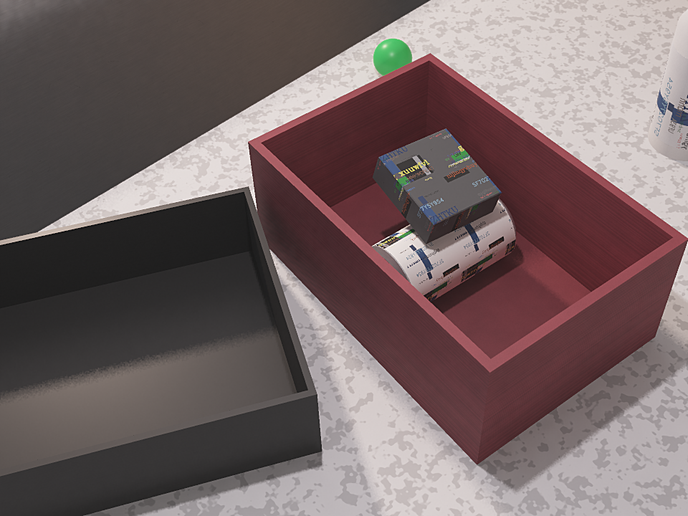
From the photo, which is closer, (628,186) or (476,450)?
(476,450)

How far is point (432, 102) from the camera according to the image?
2.981 ft

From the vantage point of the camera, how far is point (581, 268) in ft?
2.74

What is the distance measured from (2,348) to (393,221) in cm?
36.5

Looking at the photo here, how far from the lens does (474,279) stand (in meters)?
0.85

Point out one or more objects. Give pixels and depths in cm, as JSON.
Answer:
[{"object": "box", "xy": [436, 185], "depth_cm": 79.0}]

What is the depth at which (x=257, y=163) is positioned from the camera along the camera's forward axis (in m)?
0.81

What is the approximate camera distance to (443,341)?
2.230ft

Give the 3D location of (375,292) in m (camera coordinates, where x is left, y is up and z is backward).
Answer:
(-0.024, -0.026, -0.738)

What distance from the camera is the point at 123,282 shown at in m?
0.86

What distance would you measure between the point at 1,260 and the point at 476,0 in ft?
2.12

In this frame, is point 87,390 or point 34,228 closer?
point 87,390

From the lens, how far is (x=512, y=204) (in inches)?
34.55

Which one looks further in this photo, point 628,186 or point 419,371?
point 628,186

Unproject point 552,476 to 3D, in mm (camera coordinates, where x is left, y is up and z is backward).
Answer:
(-157, -164, -724)

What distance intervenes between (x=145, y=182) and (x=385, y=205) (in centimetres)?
24.1

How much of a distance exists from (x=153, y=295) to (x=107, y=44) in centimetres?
42.6

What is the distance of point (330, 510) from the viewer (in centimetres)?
71.0
